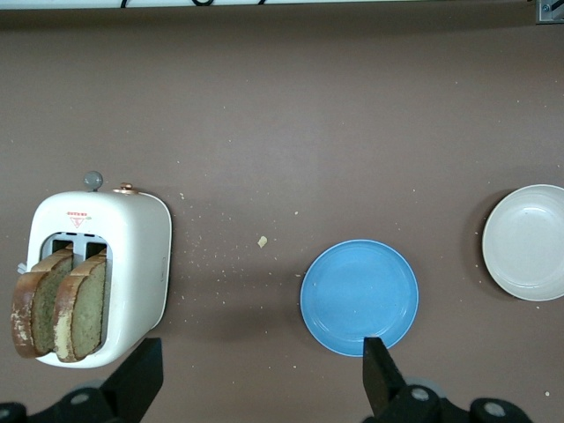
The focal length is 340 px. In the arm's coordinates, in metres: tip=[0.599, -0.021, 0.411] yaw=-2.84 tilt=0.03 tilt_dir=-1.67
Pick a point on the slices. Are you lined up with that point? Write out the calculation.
Slices: pixel (60, 303)
Where the gripper would land: (277, 236)
Error right in the picture: about -0.221 m
Error up in the picture: about -0.036 m
Picture right, in the arm's axes = (cos(yaw), sin(yaw)) = (cos(-2.84), sin(-2.84)) = (-0.955, -0.297)
Picture up, in the arm's axes = (-sin(yaw), cos(yaw)) = (0.297, -0.955)
Move = error right * picture right + error up * picture up = -0.221 * (-0.955, -0.297) + (-0.036) * (0.297, -0.955) = (0.200, 0.100) m
New position = tip + move = (0.599, -0.021) + (0.200, 0.100) = (0.799, 0.079) m
Distance to move = sqrt(0.200^2 + 0.100^2) = 0.224 m
Lined up (within 0.02 m)? 0.224 >= 0.02, so no
